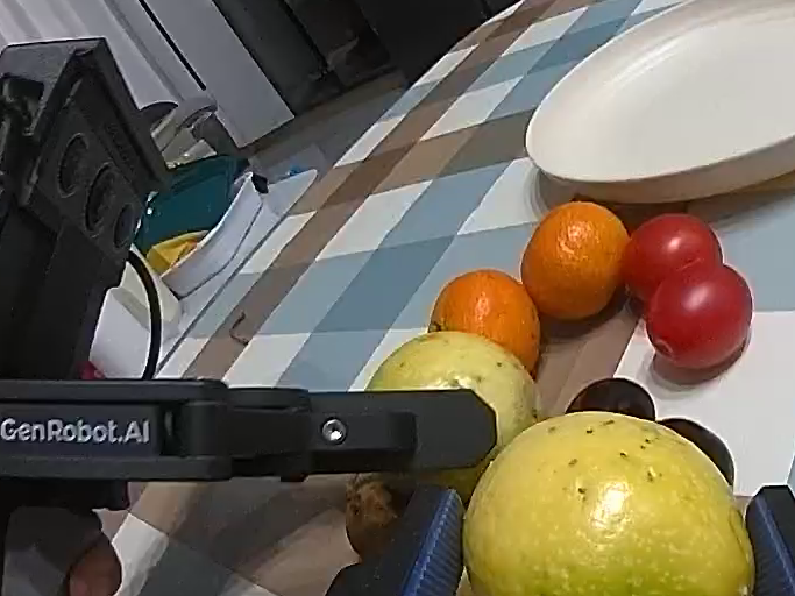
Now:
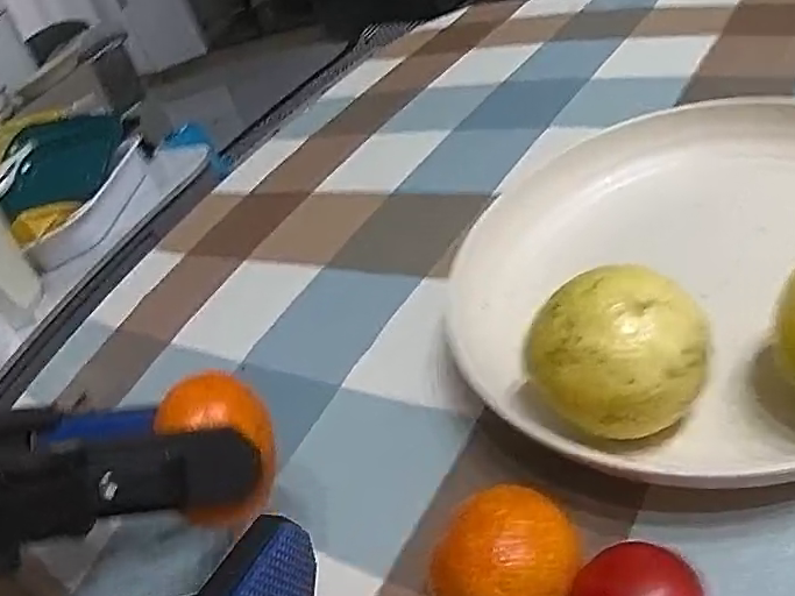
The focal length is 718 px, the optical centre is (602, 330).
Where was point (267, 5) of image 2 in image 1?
[343, 63]
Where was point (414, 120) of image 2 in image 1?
[493, 78]
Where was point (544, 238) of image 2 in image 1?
[599, 106]
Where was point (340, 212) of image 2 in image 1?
[442, 146]
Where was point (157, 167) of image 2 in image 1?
[271, 196]
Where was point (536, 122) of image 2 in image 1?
[590, 50]
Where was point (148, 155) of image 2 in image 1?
[262, 188]
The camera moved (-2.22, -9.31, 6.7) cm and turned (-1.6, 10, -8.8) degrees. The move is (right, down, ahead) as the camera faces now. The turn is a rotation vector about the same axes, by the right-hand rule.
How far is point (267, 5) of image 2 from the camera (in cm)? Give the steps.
In image 1: (343, 63)
Lens distortion: too large to triangulate
Depth by eye ~ 244.7 cm
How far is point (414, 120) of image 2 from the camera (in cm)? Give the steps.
In image 1: (493, 78)
Lens distortion: too large to triangulate
Depth by eye ~ 43.7 cm
